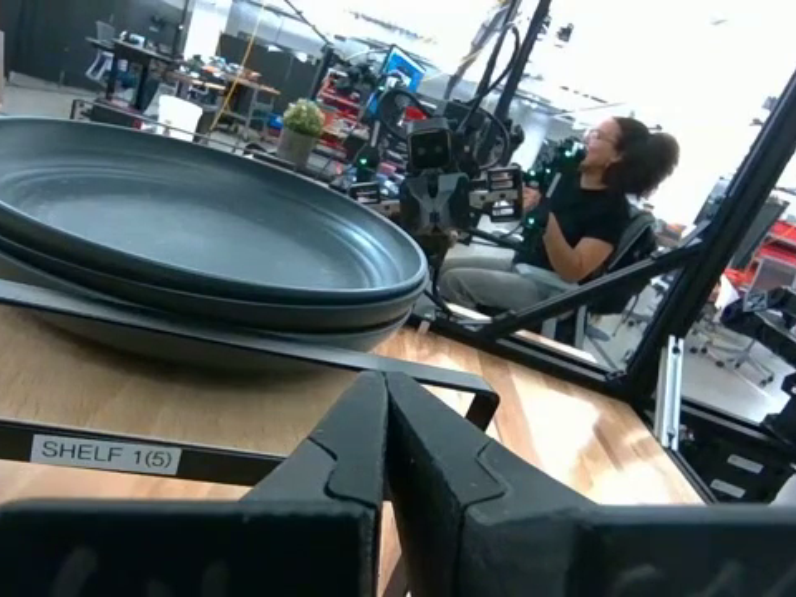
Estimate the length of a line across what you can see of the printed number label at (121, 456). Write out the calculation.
Real size ≈ 3.8 cm
Edge pixels: (30, 448), (179, 462)
Size in the image = √((179 - 30)² + (462 - 448)²) = 150 px
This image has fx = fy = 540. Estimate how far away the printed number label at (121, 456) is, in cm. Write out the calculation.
Depth = focal length · real size / size in the image = 540 · 3.8 / 150 = 13.7 cm
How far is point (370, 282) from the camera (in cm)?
25.6
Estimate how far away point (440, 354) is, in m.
0.711
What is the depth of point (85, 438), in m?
0.141
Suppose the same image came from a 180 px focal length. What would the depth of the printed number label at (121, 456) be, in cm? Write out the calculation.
Depth = focal length · real size / size in the image = 180 · 3.8 / 150 = 4.6 cm
